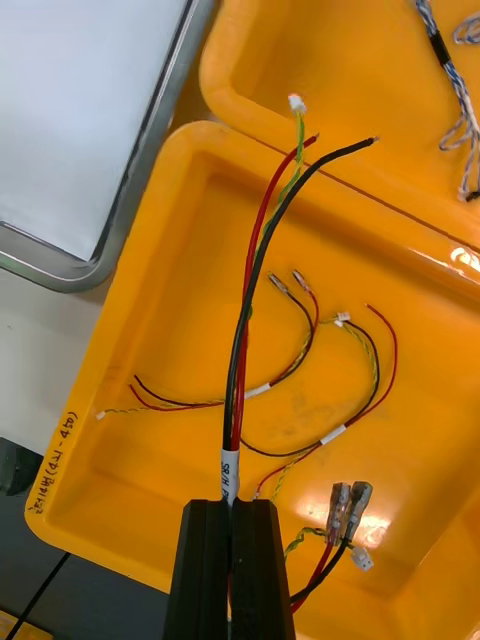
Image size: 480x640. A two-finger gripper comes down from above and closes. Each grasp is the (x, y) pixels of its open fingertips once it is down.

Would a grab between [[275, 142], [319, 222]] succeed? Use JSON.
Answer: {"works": true}

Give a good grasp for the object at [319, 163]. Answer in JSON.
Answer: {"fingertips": [[303, 138], [335, 190]]}

